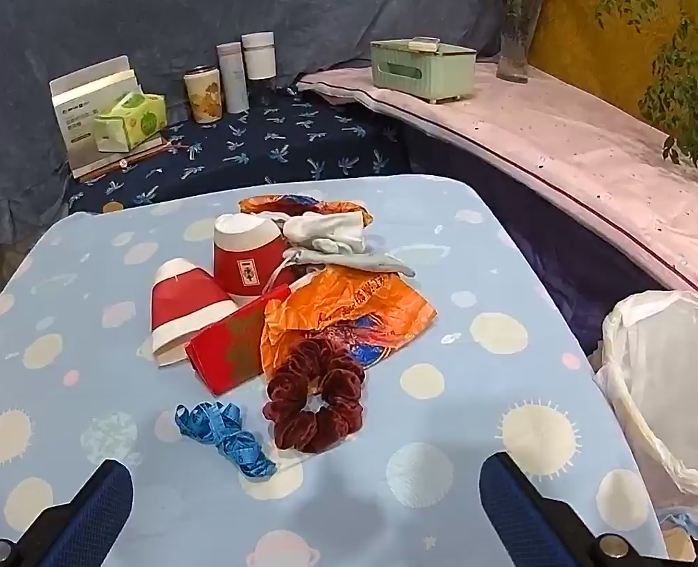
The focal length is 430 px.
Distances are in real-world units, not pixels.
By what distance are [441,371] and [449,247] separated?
0.583 feet

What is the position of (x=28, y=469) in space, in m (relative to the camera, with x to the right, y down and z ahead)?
(-0.258, 0.145, 0.248)

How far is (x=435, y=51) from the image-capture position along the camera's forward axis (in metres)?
0.71

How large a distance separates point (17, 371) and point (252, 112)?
85.6 centimetres

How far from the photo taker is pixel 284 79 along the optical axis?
41.90 inches

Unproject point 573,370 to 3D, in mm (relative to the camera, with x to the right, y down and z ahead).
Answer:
(195, 68, 325)

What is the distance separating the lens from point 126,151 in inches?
29.77

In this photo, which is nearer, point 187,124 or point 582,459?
point 582,459

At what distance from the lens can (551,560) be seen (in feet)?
0.22

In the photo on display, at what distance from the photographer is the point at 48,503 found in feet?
0.75

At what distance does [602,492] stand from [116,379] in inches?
15.84

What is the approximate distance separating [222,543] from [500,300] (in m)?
0.32

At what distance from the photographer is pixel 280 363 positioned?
30.2 centimetres

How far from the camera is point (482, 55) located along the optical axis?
1229mm

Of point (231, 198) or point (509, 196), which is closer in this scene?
point (231, 198)

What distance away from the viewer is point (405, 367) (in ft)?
1.09

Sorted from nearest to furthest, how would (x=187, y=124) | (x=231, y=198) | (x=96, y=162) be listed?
(x=231, y=198) → (x=96, y=162) → (x=187, y=124)
